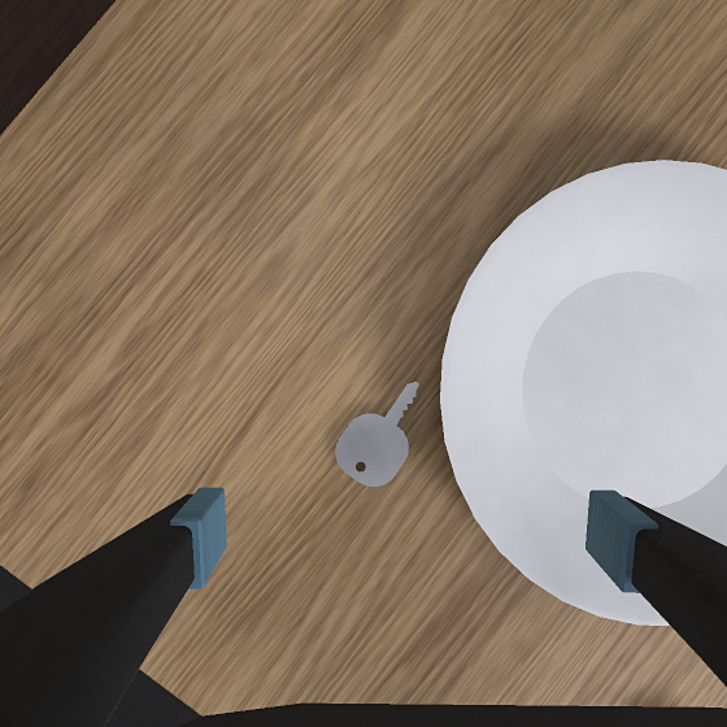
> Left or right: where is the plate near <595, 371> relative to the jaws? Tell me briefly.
The plate near <595, 371> is positioned to the gripper's right.
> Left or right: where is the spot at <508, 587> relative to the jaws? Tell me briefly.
The spot at <508, 587> is positioned to the gripper's right.
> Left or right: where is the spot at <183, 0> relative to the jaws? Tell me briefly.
The spot at <183, 0> is positioned to the gripper's left.
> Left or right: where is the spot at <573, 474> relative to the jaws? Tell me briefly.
The spot at <573, 474> is positioned to the gripper's right.
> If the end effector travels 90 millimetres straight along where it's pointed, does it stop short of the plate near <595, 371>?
nope
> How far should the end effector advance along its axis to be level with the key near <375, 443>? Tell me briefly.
The approach-axis offset between the TCP and the key near <375, 443> is 6.2 centimetres.
